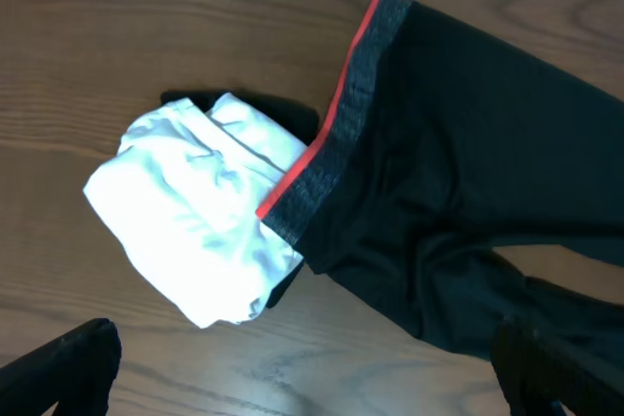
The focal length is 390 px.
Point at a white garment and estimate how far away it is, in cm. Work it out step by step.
Pixel: (175, 194)
Edges: (124, 136), (293, 267)
Size in the image = √((293 - 124)² + (267 - 136)²) = 214 px
Actual size ≈ 20.8 cm
Distance = focal length · actual size / size in the image = 390 · 20.8 / 214 = 37.9 cm
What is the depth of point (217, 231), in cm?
38.0
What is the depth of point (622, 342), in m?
0.415
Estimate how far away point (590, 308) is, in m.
0.423
